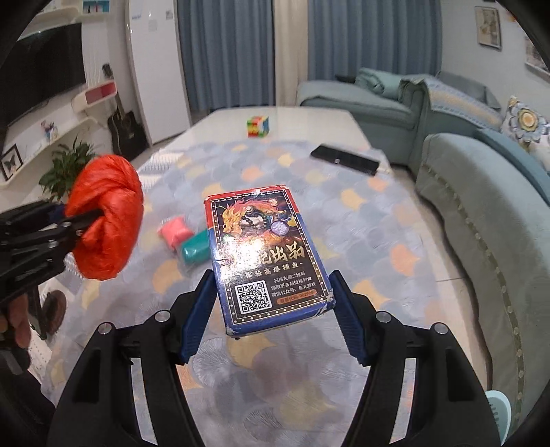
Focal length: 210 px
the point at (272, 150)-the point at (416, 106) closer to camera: The point at (272, 150).
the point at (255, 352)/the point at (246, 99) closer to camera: The point at (255, 352).
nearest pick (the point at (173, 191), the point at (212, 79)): The point at (173, 191).
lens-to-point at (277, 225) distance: 127 millimetres.
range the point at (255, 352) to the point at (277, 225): 146 millimetres.
